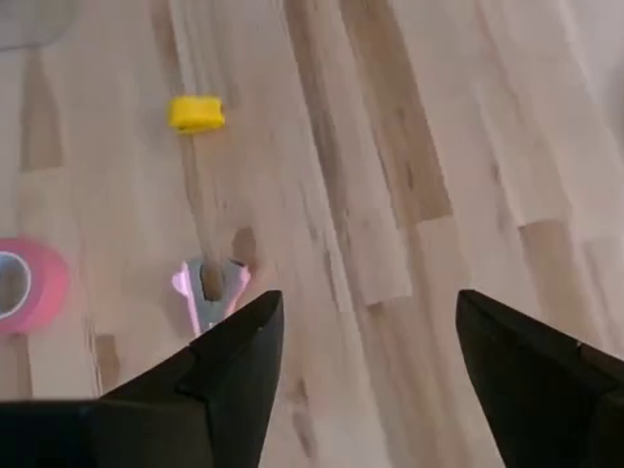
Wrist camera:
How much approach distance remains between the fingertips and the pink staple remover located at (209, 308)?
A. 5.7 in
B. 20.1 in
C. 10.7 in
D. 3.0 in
A
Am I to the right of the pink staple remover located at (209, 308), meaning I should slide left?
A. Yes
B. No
A
